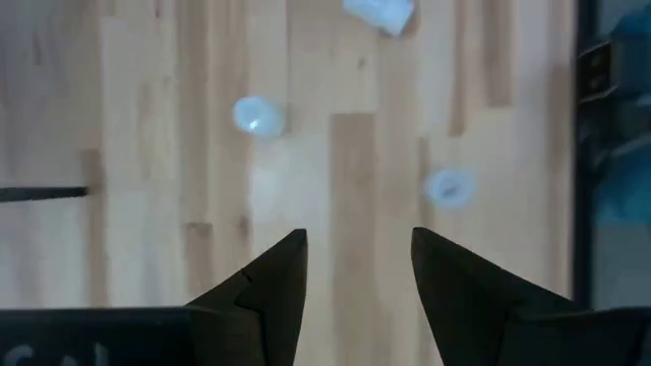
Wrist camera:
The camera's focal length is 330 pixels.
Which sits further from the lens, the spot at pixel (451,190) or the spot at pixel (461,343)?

spot at pixel (451,190)

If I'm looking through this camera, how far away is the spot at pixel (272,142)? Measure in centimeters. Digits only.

34.9

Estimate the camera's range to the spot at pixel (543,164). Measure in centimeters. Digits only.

31.3

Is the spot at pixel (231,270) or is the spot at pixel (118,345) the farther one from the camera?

spot at pixel (231,270)

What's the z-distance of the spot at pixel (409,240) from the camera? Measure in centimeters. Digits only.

33.4

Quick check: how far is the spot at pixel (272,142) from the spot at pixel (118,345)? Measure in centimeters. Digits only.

32.1

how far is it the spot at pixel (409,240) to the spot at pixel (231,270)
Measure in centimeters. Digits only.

19.5

